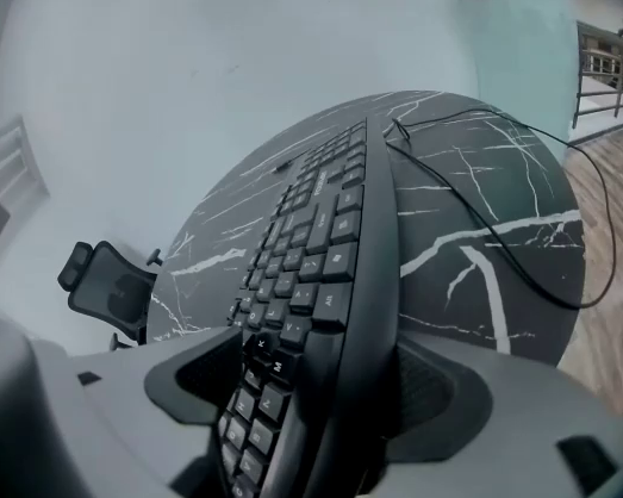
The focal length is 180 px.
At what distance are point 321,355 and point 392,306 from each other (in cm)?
4.5

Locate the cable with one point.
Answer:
(533, 285)

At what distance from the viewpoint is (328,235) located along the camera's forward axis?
120mm

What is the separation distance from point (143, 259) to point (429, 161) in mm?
1815

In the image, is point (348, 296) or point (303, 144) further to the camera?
point (303, 144)

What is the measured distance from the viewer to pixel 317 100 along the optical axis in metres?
0.51

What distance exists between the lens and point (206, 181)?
0.73 metres

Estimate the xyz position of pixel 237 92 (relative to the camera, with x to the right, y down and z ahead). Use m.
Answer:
(-0.251, -0.540, 0.470)

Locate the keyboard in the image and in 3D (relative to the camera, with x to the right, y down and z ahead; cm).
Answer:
[321,261], at (0.6, 0.8, 11.3)

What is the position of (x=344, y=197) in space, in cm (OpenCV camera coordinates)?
(2.5, -3.8, 12.8)

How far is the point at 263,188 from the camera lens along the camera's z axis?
1.104 feet

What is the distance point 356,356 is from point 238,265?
193 millimetres

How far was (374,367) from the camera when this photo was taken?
76 mm

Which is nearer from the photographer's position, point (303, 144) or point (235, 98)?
point (303, 144)

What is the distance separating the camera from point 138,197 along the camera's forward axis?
0.74m

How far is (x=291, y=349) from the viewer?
0.10 meters

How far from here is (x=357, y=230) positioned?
0.11m

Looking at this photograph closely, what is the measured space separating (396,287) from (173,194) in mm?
1049

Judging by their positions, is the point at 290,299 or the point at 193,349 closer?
the point at 193,349
